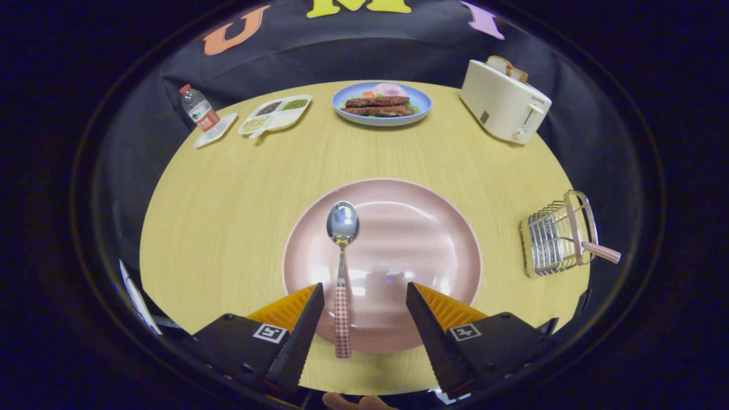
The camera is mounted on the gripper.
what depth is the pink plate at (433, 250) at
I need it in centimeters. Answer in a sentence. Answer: The pink plate at (433, 250) sits about 18.9 centimetres away.
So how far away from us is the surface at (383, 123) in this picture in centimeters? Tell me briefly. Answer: Roughly 27.9 centimetres from the viewpoint.
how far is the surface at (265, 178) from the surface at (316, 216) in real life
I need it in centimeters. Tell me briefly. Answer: Around 13.6 centimetres, point to point.
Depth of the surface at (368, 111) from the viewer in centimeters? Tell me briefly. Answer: Looks like 28.2 centimetres.
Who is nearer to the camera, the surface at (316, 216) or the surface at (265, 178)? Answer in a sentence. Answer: The surface at (316, 216) is closest.
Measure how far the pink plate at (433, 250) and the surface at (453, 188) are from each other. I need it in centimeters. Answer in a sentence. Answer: They're about 10.9 centimetres apart.
